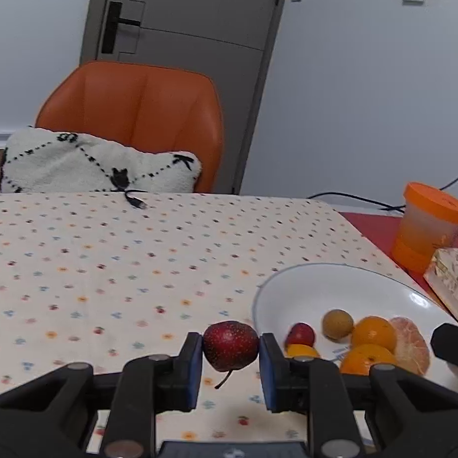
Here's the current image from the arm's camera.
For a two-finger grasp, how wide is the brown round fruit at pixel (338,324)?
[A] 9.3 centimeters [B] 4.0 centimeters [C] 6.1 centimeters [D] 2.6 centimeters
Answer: D
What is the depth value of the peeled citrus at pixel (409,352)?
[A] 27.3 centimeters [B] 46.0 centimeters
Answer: A
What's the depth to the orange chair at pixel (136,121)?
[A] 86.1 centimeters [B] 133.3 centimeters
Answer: A
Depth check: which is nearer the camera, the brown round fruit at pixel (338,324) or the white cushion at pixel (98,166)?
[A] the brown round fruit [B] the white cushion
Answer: A
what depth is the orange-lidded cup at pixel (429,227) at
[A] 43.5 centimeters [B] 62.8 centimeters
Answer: A
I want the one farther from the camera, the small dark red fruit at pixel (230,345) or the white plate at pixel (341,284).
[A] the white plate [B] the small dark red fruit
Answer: A
